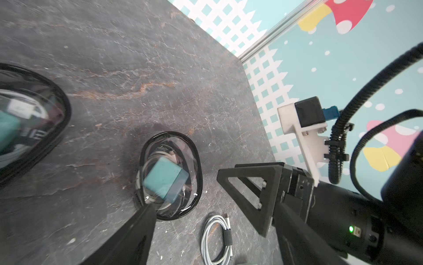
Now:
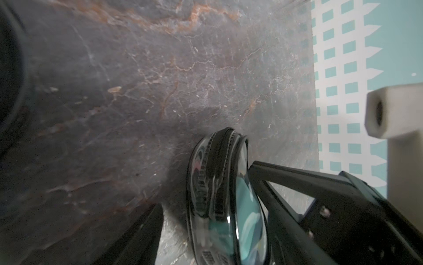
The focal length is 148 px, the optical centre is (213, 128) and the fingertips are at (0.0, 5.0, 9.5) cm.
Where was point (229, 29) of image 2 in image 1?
[167, 92]
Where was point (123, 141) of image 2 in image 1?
[101, 147]
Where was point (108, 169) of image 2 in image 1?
[93, 159]
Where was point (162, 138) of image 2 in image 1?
[123, 147]
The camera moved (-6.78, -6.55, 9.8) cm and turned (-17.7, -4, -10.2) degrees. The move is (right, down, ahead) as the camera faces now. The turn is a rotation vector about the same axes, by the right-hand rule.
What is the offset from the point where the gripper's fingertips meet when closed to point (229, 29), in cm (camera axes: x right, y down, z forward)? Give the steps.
In image 1: (167, 92)
Lens distortion: small
With the camera's turn undone = (167, 92) rotated by (17.7, 4, 10.2) degrees = (185, 31)
Disparity in x = 185 - 229 = -44 px
Pixels from centre = 185 - 213 = -28 px
Depth = (focal length × move right - pixels from centre × move ahead) / disparity = (148 × (-6.78) - (-28) × 9.8) / (-44) = (-1003.44 - (-274.4)) / (-44) = -729.04 / (-44) = 16.6 cm
Right of the camera ≈ 1.8 cm
Down from the camera ≈ -10.4 cm
Offset = (right, down, depth) - fingertips = (1.8, -10.4, 16.6) - (0.0, 5.0, 9.5) = (1.8, -15.4, 7.1) cm
Would closing now pinch that exact spot? no
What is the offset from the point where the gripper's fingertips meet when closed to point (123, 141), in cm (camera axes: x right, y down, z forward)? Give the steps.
In image 1: (101, 147)
Lens distortion: small
With the camera's turn undone = (101, 147) rotated by (17.7, 4, 10.2) degrees = (116, 82)
Disparity in y = 82 - 141 = -59 px
Pixels from centre = 82 - 128 = -46 px
Depth = (focal length × move down - pixels from centre × move ahead) / disparity = (148 × (-6.55) - (-46) × 9.8) / (-59) = (-969.4 - (-450.8)) / (-59) = -518.6 / (-59) = 8.8 cm
Right of the camera = (x - centre x) × depth / focal length = (123 - 213) × 8.8 / 148 = -5.4 cm
Down from the camera = (y - centre y) × depth / focal length = (141 - 128) × 8.8 / 148 = 0.8 cm
Offset = (right, down, depth) - fingertips = (-5.4, 0.8, 8.8) - (0.0, 5.0, 9.5) = (-5.4, -4.2, -0.7) cm
Would closing now pinch that exact spot? no
